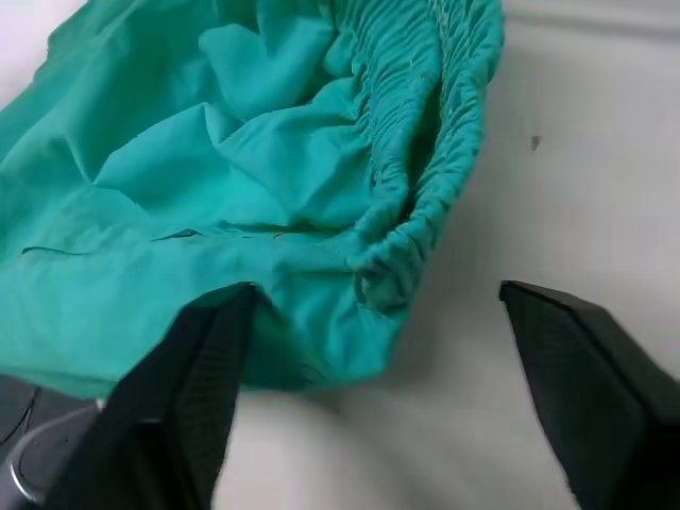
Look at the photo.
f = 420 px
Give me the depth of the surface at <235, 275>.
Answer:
10.2 cm
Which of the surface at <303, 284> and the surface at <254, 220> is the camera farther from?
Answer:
the surface at <254, 220>
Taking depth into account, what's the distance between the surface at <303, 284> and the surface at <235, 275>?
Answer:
1.9 cm
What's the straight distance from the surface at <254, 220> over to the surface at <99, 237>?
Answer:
6.0 cm
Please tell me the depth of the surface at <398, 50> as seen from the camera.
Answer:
13.4 cm
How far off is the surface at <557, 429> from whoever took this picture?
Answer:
7.9 cm
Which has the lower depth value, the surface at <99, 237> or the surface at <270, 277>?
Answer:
the surface at <270, 277>
